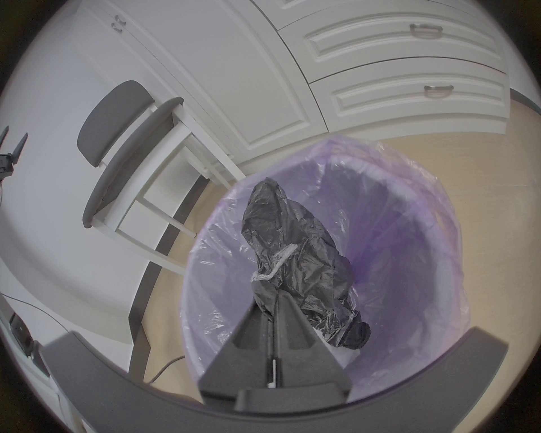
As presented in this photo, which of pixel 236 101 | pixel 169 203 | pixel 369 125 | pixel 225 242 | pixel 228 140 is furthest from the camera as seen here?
pixel 169 203

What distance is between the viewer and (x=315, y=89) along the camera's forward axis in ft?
1.14

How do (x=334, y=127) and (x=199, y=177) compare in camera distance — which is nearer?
(x=334, y=127)

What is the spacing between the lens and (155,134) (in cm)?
24.6

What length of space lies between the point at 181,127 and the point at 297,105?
364 millimetres

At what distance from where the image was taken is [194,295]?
13.6cm

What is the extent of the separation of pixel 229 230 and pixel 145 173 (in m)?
0.27

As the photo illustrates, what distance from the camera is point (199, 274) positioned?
0.513ft

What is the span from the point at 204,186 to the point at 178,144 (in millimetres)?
893

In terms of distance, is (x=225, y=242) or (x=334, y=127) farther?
(x=334, y=127)

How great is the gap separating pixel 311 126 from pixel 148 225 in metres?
1.07

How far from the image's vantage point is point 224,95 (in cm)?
42.7

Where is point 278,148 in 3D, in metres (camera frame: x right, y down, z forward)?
(0.034, -0.294, 0.595)

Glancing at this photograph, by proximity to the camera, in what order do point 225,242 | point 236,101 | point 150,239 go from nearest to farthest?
1. point 225,242
2. point 236,101
3. point 150,239

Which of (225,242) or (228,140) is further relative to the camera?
(228,140)

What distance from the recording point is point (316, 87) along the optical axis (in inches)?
13.39

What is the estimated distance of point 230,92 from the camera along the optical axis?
41.3 cm

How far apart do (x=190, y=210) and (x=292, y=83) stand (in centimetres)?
101.5

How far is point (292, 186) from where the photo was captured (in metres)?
0.17

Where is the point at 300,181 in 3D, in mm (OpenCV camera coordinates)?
(35, -42, 168)

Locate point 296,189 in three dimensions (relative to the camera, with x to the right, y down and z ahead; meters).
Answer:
(0.032, -0.034, 0.174)

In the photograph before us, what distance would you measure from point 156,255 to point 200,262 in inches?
11.24

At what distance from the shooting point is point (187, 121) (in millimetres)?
276
